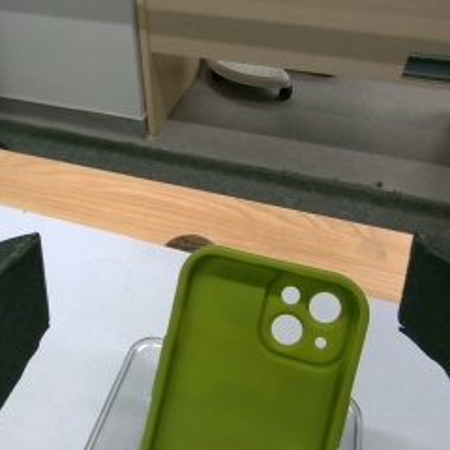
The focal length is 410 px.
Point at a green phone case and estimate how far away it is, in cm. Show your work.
Location: (252, 392)
Opposite edges: (165, 344), (351, 387)
Apparent size = √((351 - 165)² + (387 - 344)²) = 191 px
Physical size ≈ 7.5 cm
Depth = focal length × physical size / apparent size = 410 × 7.5 / 191 = 16.1 cm
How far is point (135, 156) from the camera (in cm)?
152.3
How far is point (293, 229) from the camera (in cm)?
36.1
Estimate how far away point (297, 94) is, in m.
1.83
